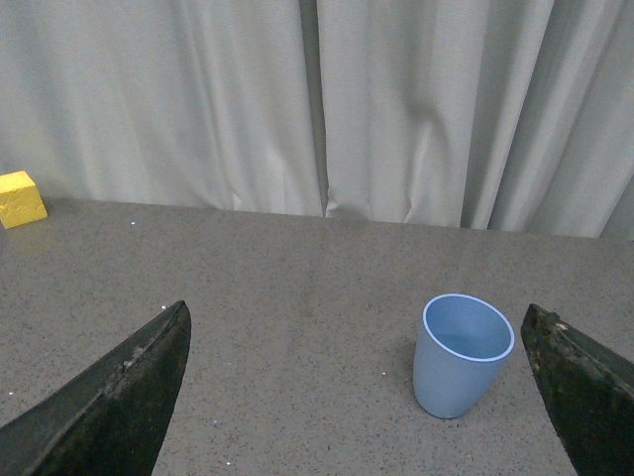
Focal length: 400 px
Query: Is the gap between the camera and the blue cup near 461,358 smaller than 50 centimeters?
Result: Yes
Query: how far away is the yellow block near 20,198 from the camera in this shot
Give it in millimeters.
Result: Depth: 601 millimeters.
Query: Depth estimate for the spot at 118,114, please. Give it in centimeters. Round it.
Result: About 60 centimeters from the camera.
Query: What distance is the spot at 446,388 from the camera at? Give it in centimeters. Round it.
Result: 34 centimeters.
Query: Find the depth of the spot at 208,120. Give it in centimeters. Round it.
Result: About 60 centimeters.
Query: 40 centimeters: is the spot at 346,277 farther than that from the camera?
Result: Yes
